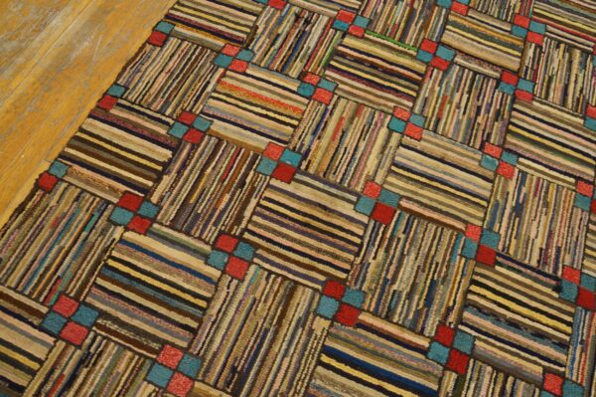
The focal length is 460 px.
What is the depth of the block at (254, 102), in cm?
122.3
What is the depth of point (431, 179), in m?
1.175
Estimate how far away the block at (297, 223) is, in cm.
109.3
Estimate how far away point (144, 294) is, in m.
0.999
